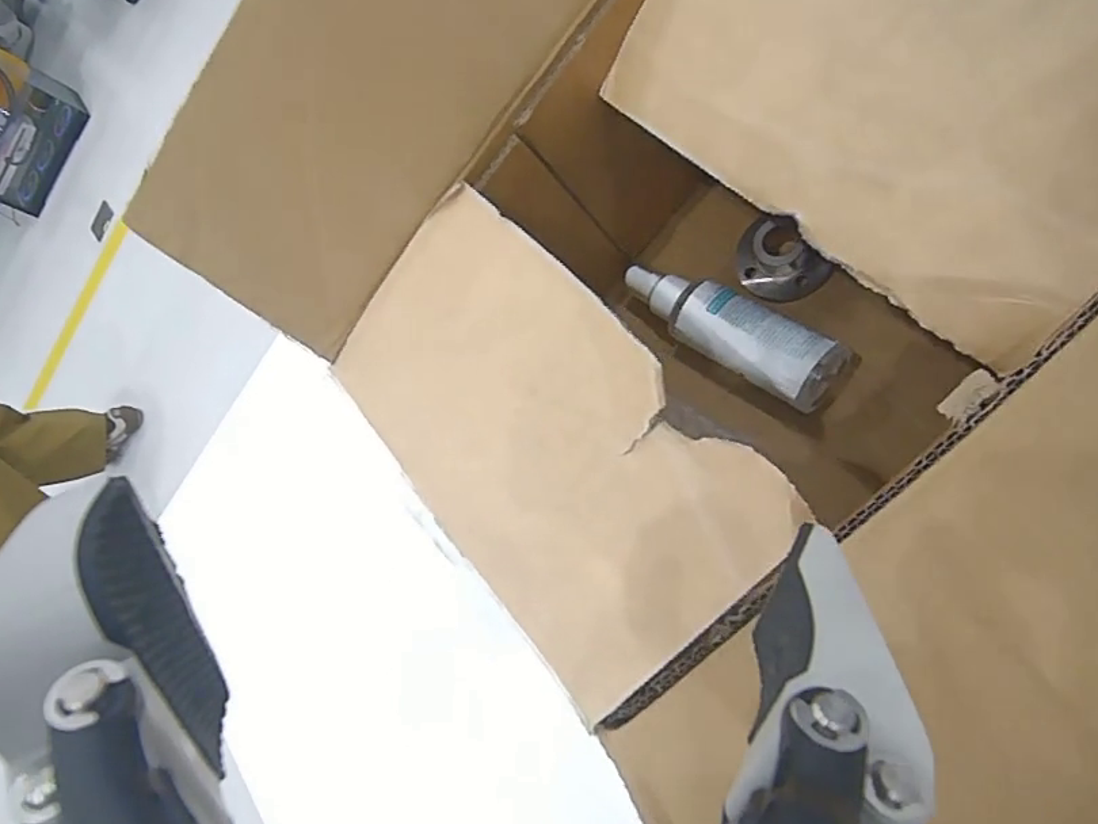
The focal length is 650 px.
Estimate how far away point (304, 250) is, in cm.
32.3
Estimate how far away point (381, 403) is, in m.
0.329
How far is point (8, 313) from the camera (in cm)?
251.5
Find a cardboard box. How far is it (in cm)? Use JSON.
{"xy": [399, 161], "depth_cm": 30.8}
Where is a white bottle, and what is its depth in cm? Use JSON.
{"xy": [778, 355], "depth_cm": 34.2}
